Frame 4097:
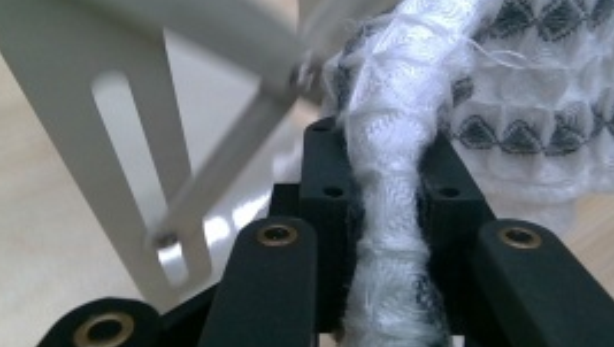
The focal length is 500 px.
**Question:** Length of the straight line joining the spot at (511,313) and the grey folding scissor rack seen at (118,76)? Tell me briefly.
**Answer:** 7.3 cm or so.

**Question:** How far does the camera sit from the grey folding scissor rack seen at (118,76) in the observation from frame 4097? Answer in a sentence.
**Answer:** The depth is 8.8 cm.

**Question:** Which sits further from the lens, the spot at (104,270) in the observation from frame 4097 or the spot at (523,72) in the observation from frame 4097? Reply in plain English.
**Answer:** The spot at (104,270) in the observation from frame 4097, by depth.

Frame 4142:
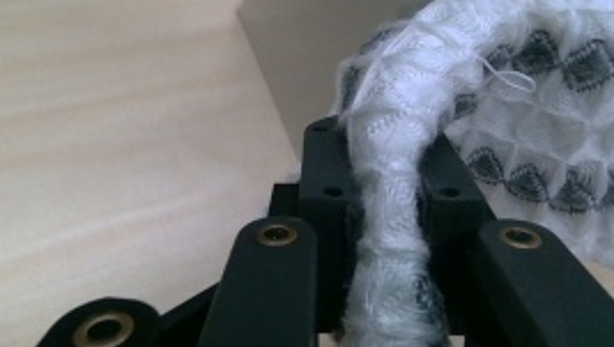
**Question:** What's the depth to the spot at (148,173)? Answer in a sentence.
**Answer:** That's 20.5 cm.

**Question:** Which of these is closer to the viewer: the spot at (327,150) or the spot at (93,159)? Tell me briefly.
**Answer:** The spot at (327,150), by the look of it.

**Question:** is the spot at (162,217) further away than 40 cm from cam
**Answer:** no

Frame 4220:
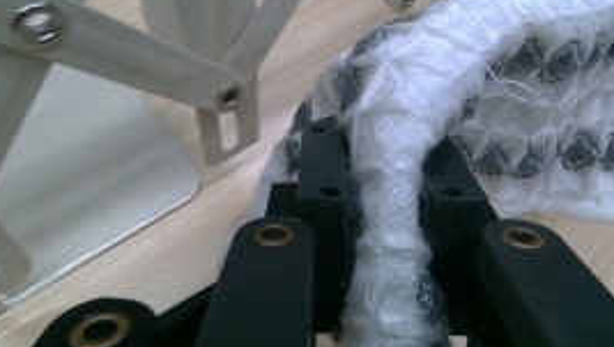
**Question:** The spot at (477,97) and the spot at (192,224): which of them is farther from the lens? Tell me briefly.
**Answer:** Probably the spot at (192,224).

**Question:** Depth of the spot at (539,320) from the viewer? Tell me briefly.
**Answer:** Estimated at 5.6 cm.

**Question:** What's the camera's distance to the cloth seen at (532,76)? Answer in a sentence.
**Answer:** It's roughly 9.7 cm from the lens.

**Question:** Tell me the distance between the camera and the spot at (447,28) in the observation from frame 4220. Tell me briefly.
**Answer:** About 8.9 cm from the camera.

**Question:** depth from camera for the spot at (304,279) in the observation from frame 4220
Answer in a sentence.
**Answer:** The camera is 6.5 cm from the spot at (304,279) in the observation from frame 4220.

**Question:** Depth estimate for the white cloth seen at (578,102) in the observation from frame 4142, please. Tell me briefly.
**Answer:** Somewhere near 9.8 cm.

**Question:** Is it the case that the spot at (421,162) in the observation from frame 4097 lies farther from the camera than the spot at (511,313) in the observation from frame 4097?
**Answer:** yes

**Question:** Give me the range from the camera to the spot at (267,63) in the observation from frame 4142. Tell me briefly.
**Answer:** Approximately 22.5 cm.

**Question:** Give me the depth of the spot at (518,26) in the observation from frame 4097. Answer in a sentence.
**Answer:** The spot at (518,26) in the observation from frame 4097 sits about 9.2 cm away.

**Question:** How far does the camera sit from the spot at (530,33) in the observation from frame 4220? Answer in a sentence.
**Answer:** The camera is 9.0 cm from the spot at (530,33) in the observation from frame 4220.

